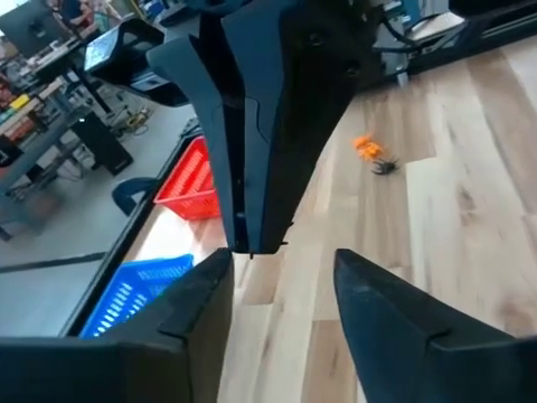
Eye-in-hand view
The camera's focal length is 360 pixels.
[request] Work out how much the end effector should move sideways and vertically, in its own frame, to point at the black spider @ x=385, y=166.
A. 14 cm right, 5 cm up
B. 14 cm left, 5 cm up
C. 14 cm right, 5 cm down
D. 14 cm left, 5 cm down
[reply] C. 14 cm right, 5 cm down
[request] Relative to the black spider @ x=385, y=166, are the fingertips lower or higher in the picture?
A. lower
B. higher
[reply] A. lower
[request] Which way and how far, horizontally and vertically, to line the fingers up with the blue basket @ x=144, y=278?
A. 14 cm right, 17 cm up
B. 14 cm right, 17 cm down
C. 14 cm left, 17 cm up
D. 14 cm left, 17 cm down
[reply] D. 14 cm left, 17 cm down
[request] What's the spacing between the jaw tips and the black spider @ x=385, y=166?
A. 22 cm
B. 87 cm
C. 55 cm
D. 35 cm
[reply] D. 35 cm
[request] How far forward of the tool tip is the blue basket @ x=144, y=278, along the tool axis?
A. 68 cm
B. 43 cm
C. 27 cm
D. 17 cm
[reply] C. 27 cm
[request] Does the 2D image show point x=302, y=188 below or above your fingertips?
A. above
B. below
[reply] A. above
